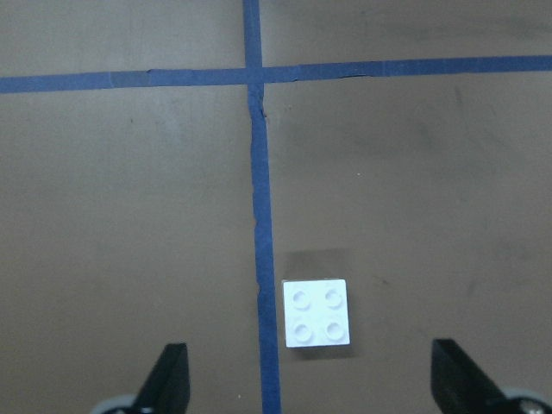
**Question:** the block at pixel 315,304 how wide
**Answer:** 31 mm

